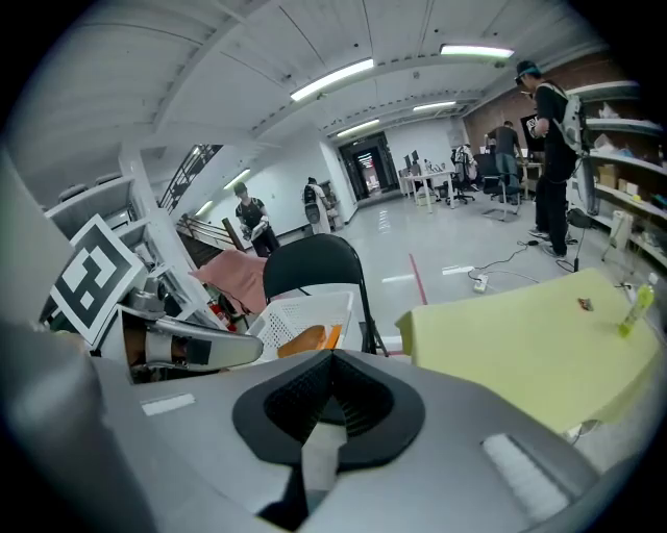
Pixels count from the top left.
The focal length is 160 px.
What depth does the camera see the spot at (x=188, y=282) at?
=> 126 cm
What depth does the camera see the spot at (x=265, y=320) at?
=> 55 cm
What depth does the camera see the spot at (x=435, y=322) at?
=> 47 cm
